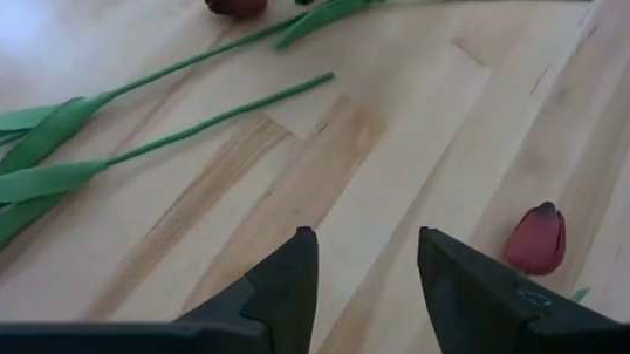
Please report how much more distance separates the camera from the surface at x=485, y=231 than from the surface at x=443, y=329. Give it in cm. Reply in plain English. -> Estimated 17.2 cm.
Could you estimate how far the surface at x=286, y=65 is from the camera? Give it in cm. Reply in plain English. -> I'd say 29.0 cm.
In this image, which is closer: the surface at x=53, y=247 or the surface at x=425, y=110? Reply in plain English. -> The surface at x=53, y=247 is closer.
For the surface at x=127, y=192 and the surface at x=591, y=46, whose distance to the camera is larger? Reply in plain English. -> The surface at x=591, y=46.
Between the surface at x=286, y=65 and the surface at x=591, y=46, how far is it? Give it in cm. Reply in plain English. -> Approximately 26.1 cm.
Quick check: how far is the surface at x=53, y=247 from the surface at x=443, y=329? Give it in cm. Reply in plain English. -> Close to 24.9 cm.
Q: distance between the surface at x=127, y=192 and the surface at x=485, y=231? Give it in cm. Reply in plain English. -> approx 24.4 cm
